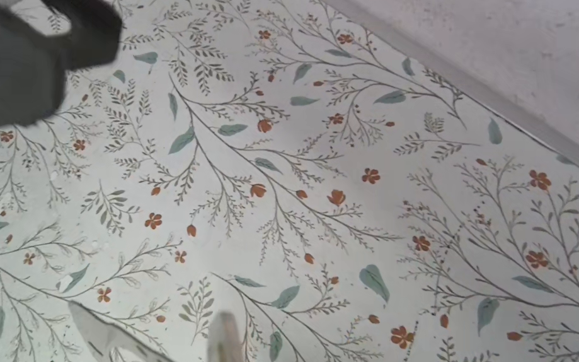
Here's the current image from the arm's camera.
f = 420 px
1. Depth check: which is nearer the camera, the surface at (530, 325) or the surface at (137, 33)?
The surface at (530, 325)
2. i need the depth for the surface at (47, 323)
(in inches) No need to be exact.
About 13 inches
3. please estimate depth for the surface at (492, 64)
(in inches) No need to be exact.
About 20 inches
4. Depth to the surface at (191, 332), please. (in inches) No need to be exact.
About 13 inches
